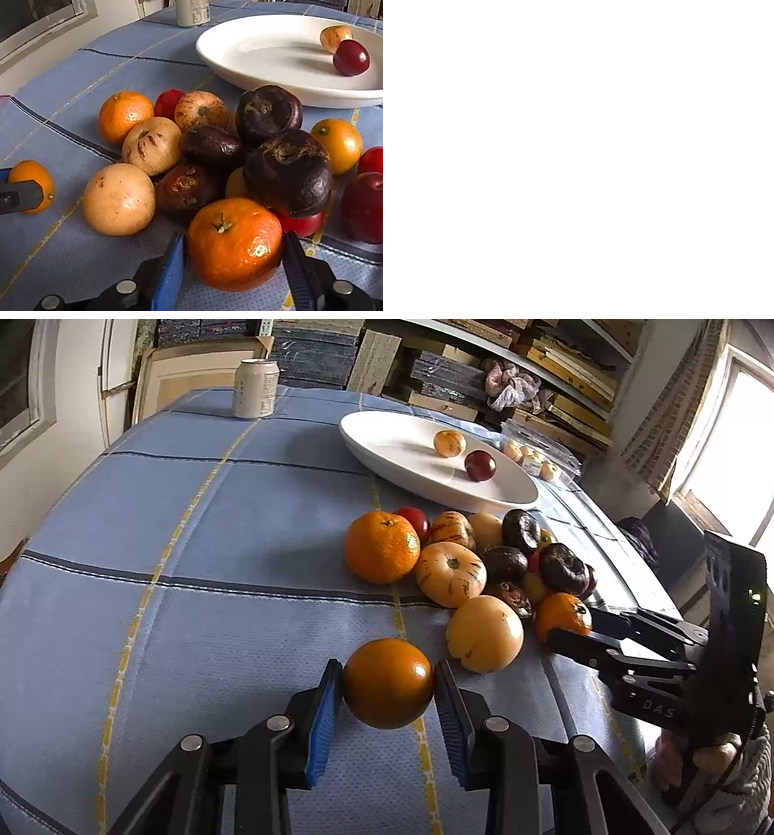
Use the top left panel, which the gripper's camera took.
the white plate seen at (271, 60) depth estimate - 28.7 cm.
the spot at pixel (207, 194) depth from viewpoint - 14.5 cm.
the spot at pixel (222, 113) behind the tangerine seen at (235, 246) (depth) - 9.0 cm.
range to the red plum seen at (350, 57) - 21.6 cm.
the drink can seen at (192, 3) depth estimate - 42.5 cm.
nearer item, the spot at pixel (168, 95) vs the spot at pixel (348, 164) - The spot at pixel (348, 164).
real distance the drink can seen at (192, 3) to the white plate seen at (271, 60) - 23.7 cm.
